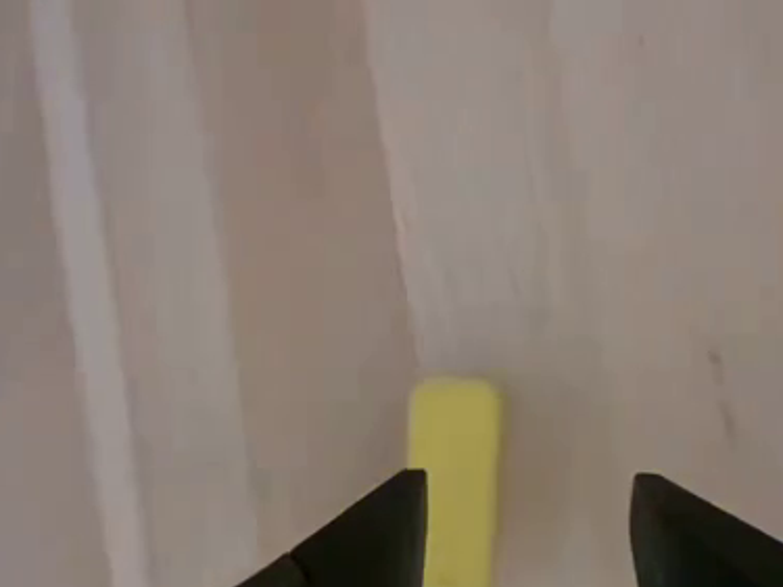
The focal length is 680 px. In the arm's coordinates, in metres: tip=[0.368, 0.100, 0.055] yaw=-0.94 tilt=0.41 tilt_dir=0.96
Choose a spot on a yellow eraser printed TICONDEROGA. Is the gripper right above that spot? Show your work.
Yellow eraser printed TICONDEROGA: at (454, 404)
Spot straight below the gripper: (538, 468)
Error right in the image ≈ -0.019 m
Error up in the image ≈ 0.016 m
Image right, in the arm's axes = (cos(yaw), sin(yaw)) = (cos(-0.94), sin(-0.94)) = (0.590, -0.808)
Image up, in the arm's axes = (-sin(yaw), cos(yaw)) = (0.808, 0.590)
Move = error right × image right + error up × image up = -0.019 × (0.590, -0.808) + 0.016 × (0.808, 0.590) = (0.002, 0.025) m
Target = tip + move = (0.368, 0.100) + (0.002, 0.025) = (0.370, 0.125) m
Distance to move = √(0.002² + 0.025²) = 0.025 m
Lined up (within 0.02 m)? 0.025 ≥ 0.02, so no
